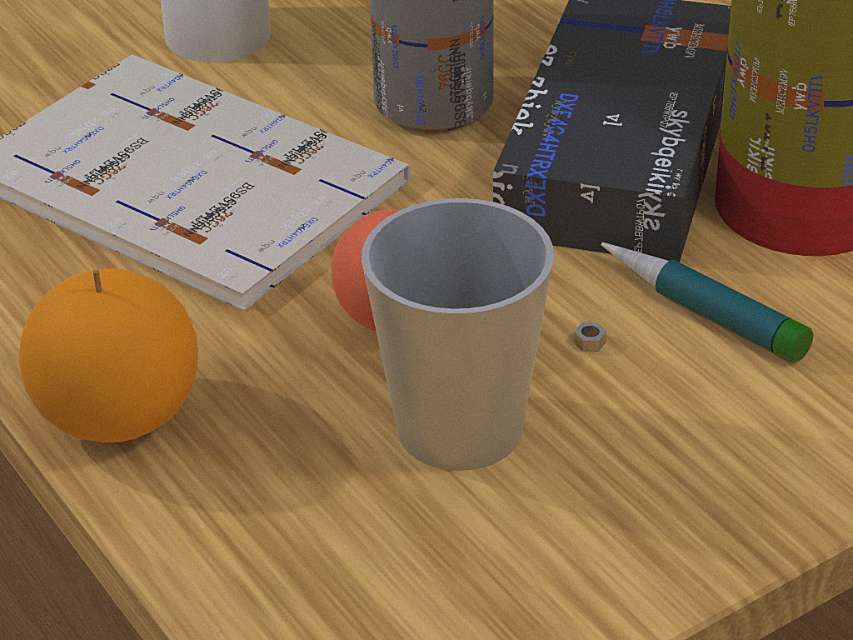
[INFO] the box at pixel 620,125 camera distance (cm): 96.3
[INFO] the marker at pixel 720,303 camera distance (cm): 89.2
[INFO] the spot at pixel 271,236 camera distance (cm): 94.7
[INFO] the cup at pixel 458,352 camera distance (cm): 77.9
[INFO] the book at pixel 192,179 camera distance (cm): 98.6
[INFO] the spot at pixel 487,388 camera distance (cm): 79.7
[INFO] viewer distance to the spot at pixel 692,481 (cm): 82.3
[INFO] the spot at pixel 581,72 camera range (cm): 100.2
